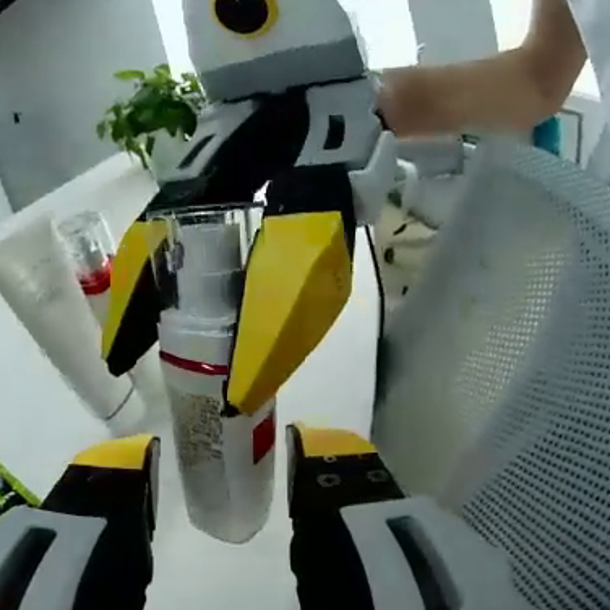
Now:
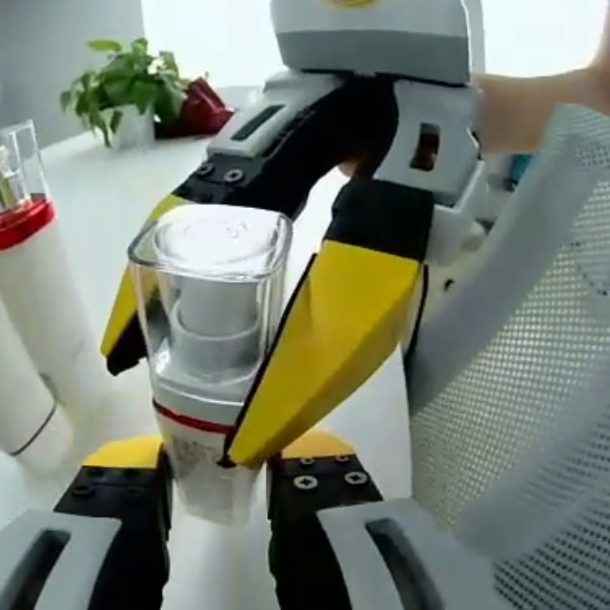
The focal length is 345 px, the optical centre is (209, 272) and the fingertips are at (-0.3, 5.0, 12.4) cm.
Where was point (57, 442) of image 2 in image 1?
[133, 413]
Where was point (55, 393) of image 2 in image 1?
[131, 381]
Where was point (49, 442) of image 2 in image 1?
[128, 412]
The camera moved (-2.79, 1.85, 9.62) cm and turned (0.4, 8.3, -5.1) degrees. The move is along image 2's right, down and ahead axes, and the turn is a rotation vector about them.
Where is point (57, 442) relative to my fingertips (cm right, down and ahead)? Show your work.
Same point in image 1: (133, 413)
Lens distortion: too large to triangulate
Depth ≈ 15.8 cm
Right of the camera ≈ -8.3 cm
Down from the camera ≈ 9.2 cm
From the fingertips = (right, down, depth) − fingertips = (-8.3, 9.2, 15.8) − (-0.3, 5.0, 12.4) = (-8.0, 4.2, 3.4) cm
Between the fingers? no
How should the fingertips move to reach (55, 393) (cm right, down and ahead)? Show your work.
Same point in image 1: (131, 381)
Lens distortion: too large to triangulate
Depth ≈ 16.7 cm
Right of the camera ≈ -8.4 cm
Down from the camera ≈ 6.6 cm
From the fingertips = (right, down, depth) − fingertips = (-8.4, 6.6, 16.7) − (-0.3, 5.0, 12.4) = (-8.1, 1.6, 4.3) cm
Between the fingers? no
